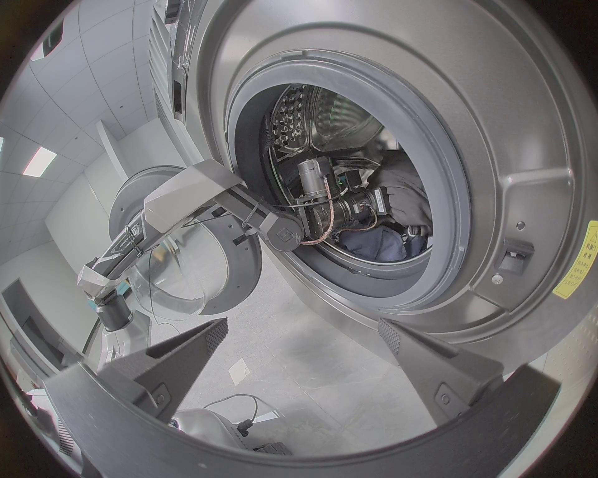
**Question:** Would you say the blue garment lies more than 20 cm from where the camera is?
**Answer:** Yep.

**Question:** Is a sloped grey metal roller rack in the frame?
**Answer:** Nope.

